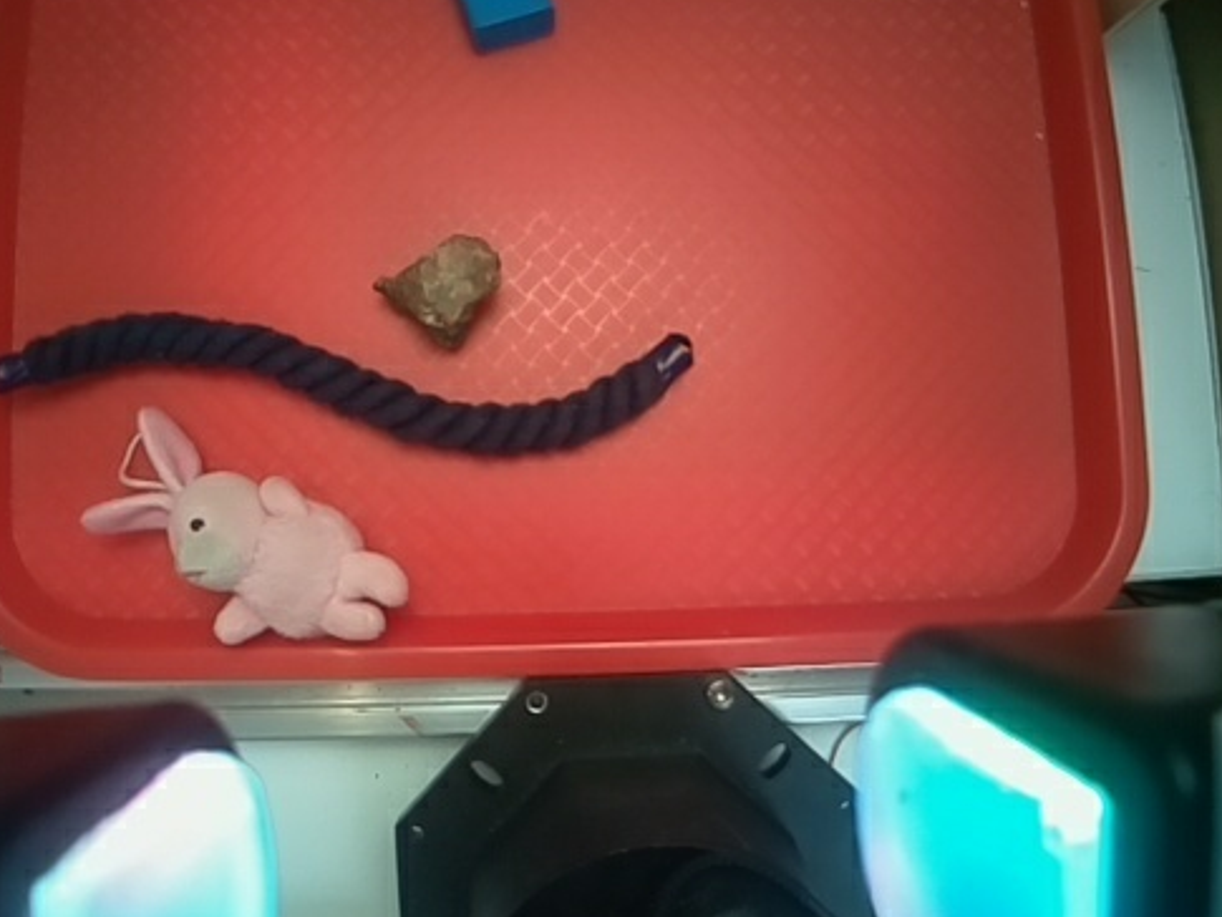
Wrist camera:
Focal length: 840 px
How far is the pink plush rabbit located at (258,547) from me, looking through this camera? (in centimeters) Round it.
26 centimeters
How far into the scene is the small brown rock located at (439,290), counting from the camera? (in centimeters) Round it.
27 centimeters
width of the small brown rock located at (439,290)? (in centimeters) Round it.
4 centimeters
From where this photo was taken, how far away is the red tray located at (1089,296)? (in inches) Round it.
11 inches
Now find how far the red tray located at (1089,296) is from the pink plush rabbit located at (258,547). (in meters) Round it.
0.30 meters
